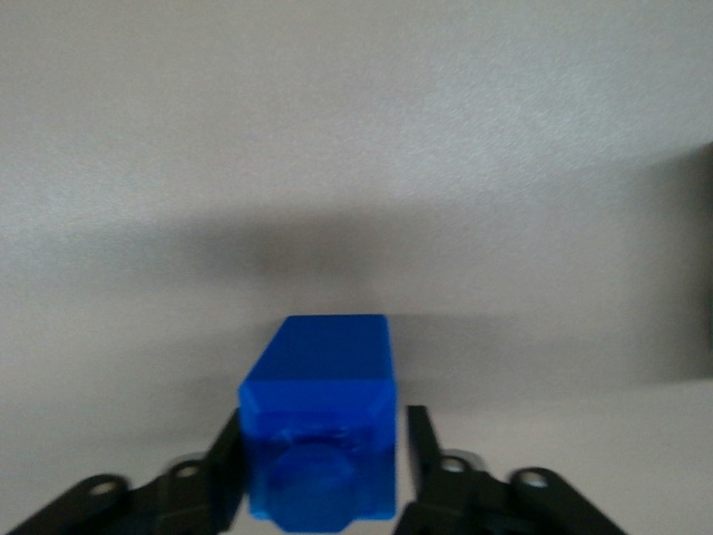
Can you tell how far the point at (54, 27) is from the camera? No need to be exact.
The point at (54, 27) sits about 17 centimeters away.
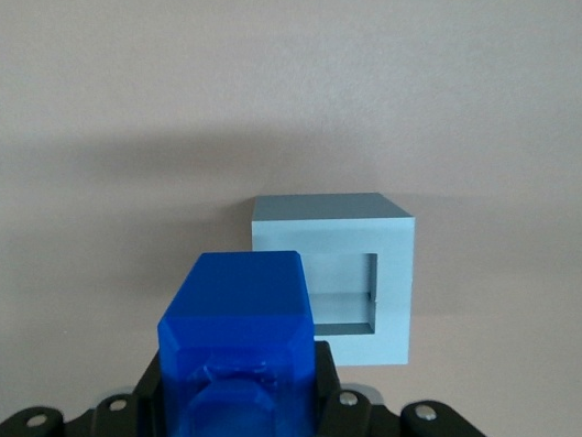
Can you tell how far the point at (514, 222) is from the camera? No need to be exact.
The point at (514, 222) sits about 32 centimeters away.
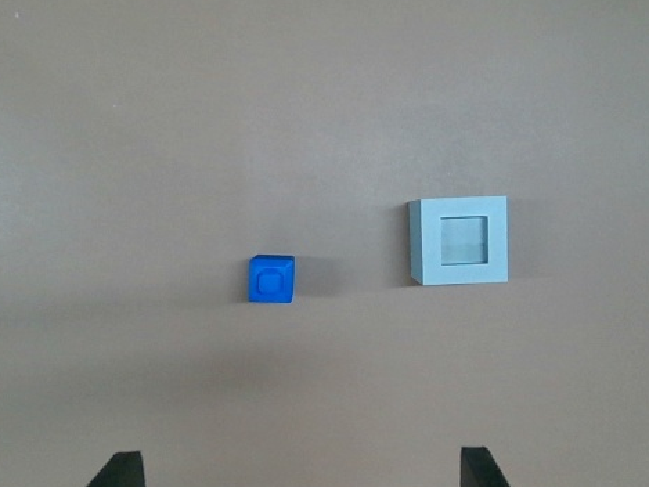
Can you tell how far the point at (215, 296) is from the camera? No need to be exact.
The point at (215, 296) sits about 64 centimeters away.
